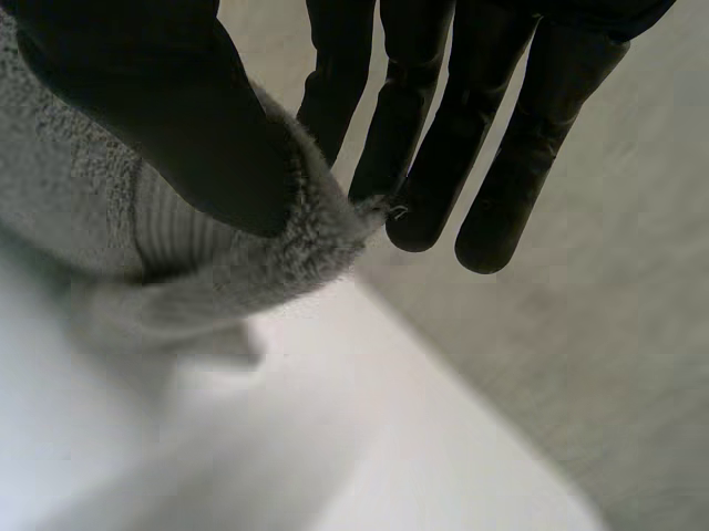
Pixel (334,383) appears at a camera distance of 43.9 cm.
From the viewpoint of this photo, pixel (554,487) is 56.2 cm away.
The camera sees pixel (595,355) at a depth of 57.5 cm.
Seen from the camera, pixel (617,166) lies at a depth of 54.5 cm.
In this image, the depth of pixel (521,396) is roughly 61.4 cm.
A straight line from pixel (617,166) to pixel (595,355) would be 24.7 cm long.
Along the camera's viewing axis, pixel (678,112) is 51.6 cm out.
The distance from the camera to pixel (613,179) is 54.8 cm.
